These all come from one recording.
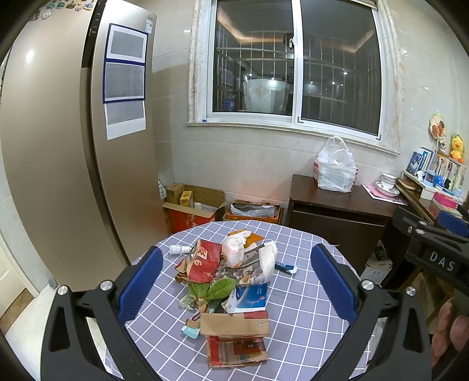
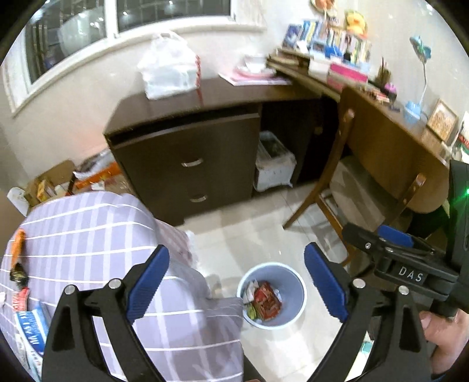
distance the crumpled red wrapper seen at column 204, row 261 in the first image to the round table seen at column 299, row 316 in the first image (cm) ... 22
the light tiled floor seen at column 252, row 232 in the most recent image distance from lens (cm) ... 97
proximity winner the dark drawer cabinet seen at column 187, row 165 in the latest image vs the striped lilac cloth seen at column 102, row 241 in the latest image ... striped lilac cloth
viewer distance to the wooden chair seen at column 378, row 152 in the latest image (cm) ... 35
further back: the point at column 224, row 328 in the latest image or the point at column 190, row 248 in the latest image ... point at column 190, row 248 in the latest image
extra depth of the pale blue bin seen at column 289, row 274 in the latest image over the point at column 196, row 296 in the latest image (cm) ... 43
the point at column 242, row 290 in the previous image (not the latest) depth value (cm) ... 33
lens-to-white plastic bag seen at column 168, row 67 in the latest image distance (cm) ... 54
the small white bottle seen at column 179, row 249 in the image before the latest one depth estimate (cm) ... 41
